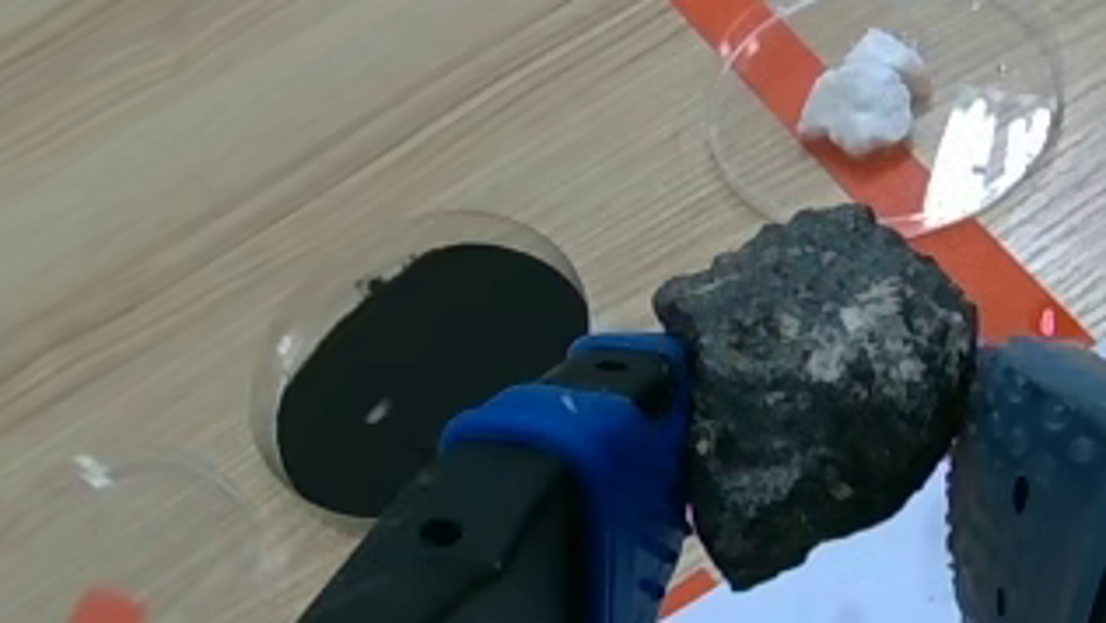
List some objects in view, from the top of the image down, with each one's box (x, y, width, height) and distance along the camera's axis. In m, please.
- white rock: [844, 28, 87, 77], 0.351 m
- white rock: [798, 60, 116, 98], 0.342 m
- clear petri dish: [248, 214, 340, 311], 0.343 m

